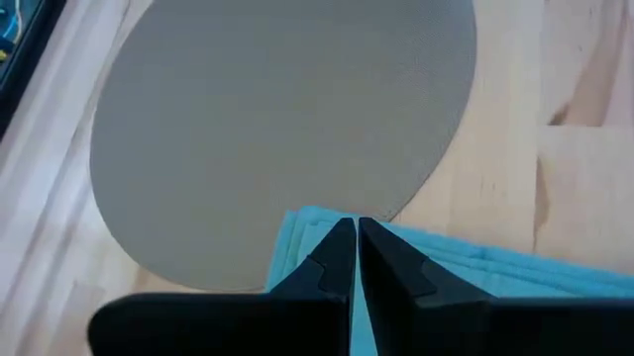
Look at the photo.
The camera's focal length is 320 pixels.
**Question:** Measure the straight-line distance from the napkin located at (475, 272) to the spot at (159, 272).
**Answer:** Roughly 23.3 centimeters.

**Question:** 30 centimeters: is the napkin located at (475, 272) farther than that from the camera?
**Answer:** No.

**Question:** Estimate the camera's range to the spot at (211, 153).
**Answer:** Roughly 27.8 centimeters.

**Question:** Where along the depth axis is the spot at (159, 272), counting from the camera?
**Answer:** Roughly 26.0 centimeters.

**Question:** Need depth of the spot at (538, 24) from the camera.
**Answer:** Roughly 20.6 centimeters.

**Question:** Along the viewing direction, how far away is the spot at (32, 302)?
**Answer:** Roughly 30.1 centimeters.

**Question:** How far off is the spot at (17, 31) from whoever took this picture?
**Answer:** Roughly 42.1 centimeters.

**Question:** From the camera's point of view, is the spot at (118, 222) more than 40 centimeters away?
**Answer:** No.

